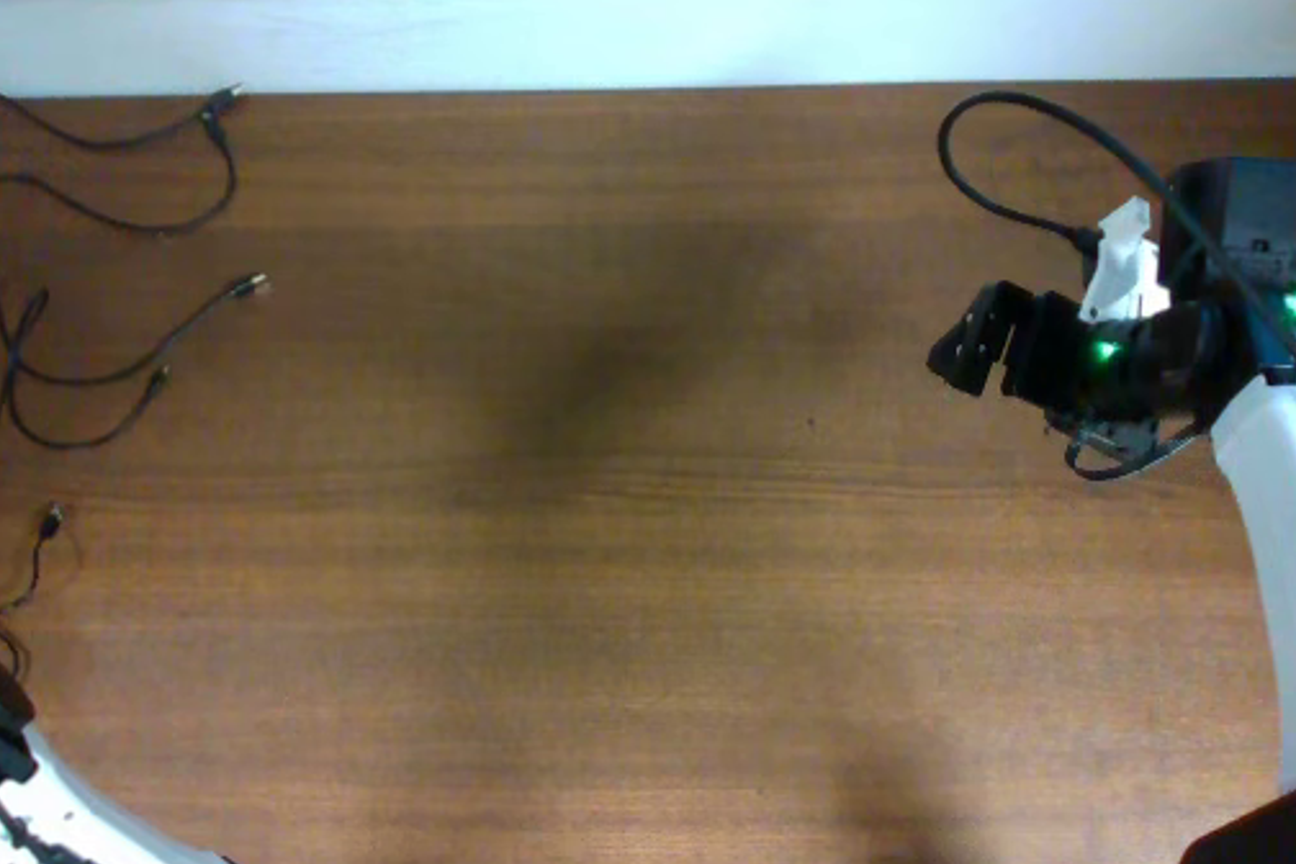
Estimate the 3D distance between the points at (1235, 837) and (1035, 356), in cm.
30.1
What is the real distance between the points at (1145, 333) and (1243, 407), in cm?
12.1
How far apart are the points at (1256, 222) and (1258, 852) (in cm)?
30.3
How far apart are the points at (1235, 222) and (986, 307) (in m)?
0.147
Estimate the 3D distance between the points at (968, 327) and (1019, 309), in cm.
4.1
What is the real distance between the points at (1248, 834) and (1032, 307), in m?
0.332
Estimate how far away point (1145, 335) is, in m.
0.621
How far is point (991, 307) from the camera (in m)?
0.690
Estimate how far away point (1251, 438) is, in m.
0.506
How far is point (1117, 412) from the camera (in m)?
0.654
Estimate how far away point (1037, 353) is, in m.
0.675
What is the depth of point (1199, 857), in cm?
48.0
